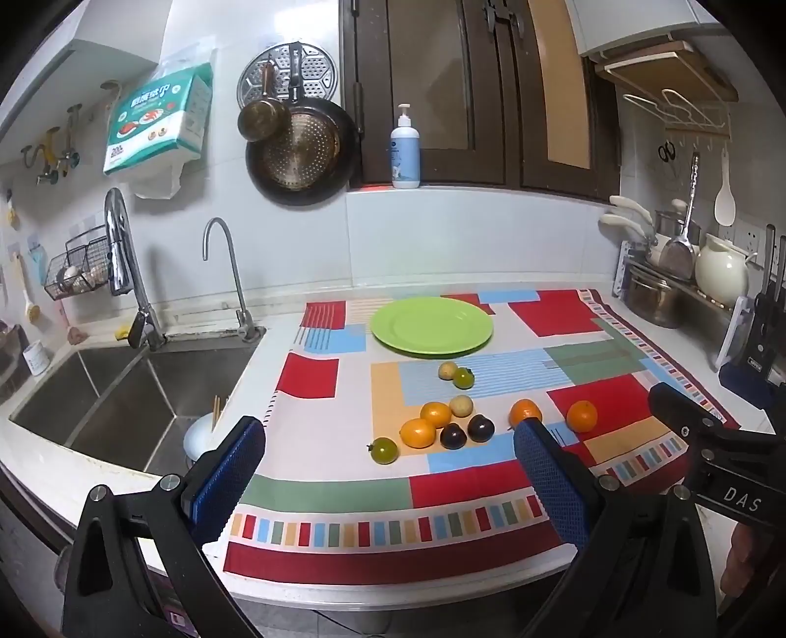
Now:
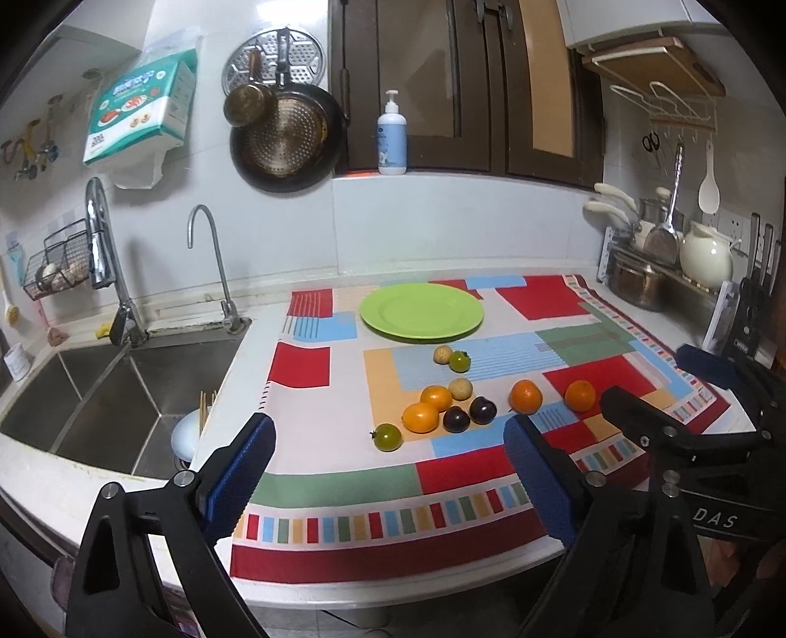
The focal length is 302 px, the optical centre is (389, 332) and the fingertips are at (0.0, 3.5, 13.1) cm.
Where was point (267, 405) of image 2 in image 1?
[273, 414]
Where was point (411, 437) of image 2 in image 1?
[408, 451]
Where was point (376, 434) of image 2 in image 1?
[373, 447]
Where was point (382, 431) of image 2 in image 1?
[379, 444]
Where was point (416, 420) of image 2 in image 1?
[414, 435]
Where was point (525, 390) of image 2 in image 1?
[525, 409]
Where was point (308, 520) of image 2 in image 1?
[301, 525]
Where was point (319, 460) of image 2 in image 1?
[316, 468]
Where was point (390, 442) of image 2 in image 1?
[386, 456]
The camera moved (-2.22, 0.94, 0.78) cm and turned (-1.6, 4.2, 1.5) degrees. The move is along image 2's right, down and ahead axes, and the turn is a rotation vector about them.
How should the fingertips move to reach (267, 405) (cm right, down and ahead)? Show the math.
Match in image 1: (273, 414)
Lens distortion: small
Corrected for the turn = (273, 414) rotated by (1.6, -4.2, -1.5) degrees = (250, 411)
Disparity in x = 250 - 267 = -17 px
Pixels from centre = 250 - 389 = -139 px
Depth = (focal length × move right - pixels from centre × move ahead) / disparity = (302 × (-2.22) - (-139) × 0.78) / (-17) = (-670.44 - (-108.42)) / (-17) = -562.02 / (-17) = 33.1 cm
Right of the camera ≈ -14.4 cm
Down from the camera ≈ 8.6 cm
From the fingertips = (right, down, depth) - fingertips = (-14.4, 8.6, 33.1) - (0.0, 3.5, 13.1) = (-14.4, 5.1, 20.0) cm
If I closed now, would that point be between the fingertips? no
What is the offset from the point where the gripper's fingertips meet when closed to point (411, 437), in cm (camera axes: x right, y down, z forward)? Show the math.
Match in image 1: (408, 451)
Lens distortion: small
Corrected for the turn = (408, 451) rotated by (1.6, -4.2, -1.5) degrees = (389, 441)
Disparity in x = 389 - 411 = -22 px
Pixels from centre = 389 - 389 = 0 px
Depth = (focal length × move right - pixels from centre × move ahead) / disparity = (302 × (-2.22) - 0 × 0.78) / (-22) = (-670.44 - 0) / (-22) = -670.44 / (-22) = 30.5 cm
Right of the camera ≈ 2.3 cm
Down from the camera ≈ 11.0 cm
From the fingertips = (right, down, depth) - fingertips = (2.3, 11.0, 30.5) - (0.0, 3.5, 13.1) = (2.3, 7.5, 17.4) cm
If I closed now, would that point be between the fingertips? no
